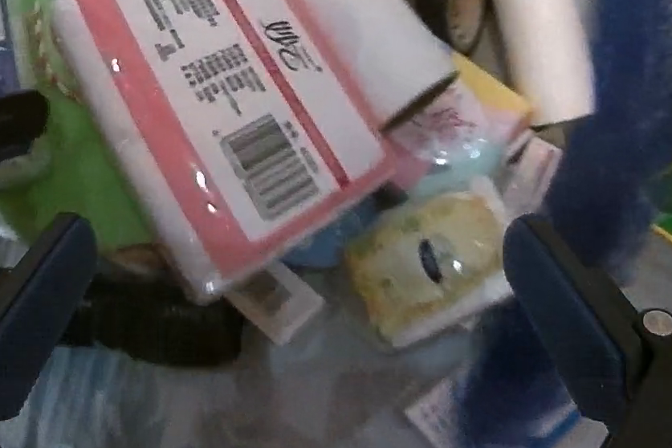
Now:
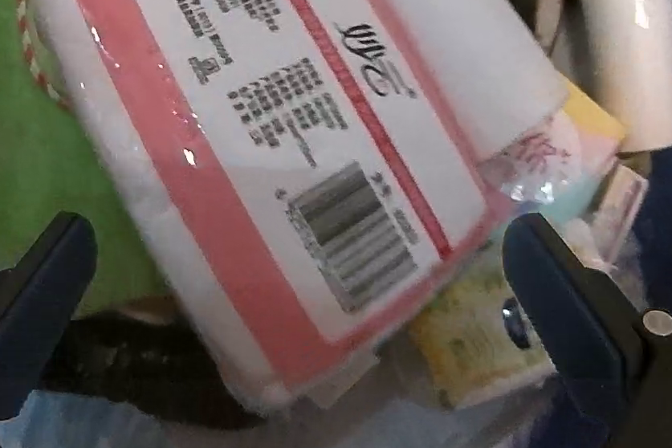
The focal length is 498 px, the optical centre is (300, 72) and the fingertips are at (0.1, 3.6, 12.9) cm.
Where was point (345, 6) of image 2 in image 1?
[269, 9]
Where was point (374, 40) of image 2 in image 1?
[290, 32]
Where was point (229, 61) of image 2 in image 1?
[182, 46]
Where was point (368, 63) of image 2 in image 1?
[284, 48]
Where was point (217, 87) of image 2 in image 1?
[174, 63]
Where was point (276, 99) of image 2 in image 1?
[214, 71]
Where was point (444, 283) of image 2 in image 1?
[346, 210]
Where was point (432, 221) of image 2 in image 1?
[332, 159]
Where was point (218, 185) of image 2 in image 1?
[173, 126]
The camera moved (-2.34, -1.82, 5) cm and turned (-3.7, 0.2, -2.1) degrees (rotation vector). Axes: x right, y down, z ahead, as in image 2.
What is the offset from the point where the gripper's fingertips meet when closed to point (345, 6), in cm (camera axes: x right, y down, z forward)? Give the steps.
In image 1: (269, 9)
Lens distortion: small
With the camera's turn undone = (269, 9) rotated by (3.7, -0.2, 2.1) degrees = (270, -25)
Shift in x = 270 - 345 = -75 px
Pixels from centre = 270 - 300 = -30 px
Depth = (focal length * move right - pixels from centre * move ahead) / shift = (498 * (-2.34) - (-30) * 5) / (-75) = (-1165.32 - (-150)) / (-75) = -1015.32 / (-75) = 13.5 cm
Right of the camera = (x - centre x) * depth / focal length = (345 - 300) * 13.5 / 498 = 1.2 cm
Down from the camera = (y - centre y) * depth / focal length = (6 - 72) * 13.5 / 498 = -1.8 cm
Offset = (right, down, depth) - fingertips = (1.2, -1.8, 13.5) - (0.1, 3.6, 12.9) = (1.1, -5.4, 0.6) cm
Between the fingers? no
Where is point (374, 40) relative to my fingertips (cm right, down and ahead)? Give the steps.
In image 1: (290, 32)
Lens distortion: small
With the camera's turn undone = (290, 32) rotated by (3.7, -0.2, 2.1) degrees = (290, -1)
Shift in x = 290 - 374 = -84 px
Pixels from centre = 290 - 300 = -10 px
Depth = (focal length * move right - pixels from centre * move ahead) / shift = (498 * (-2.34) - (-10) * 5) / (-84) = (-1165.32 - (-50)) / (-84) = -1115.32 / (-84) = 13.3 cm
Right of the camera = (x - centre x) * depth / focal length = (374 - 300) * 13.3 / 498 = 2.0 cm
Down from the camera = (y - centre y) * depth / focal length = (40 - 72) * 13.3 / 498 = -0.9 cm
Offset = (right, down, depth) - fingertips = (2.0, -0.9, 13.3) - (0.1, 3.6, 12.9) = (1.9, -4.5, 0.4) cm
Between the fingers? no
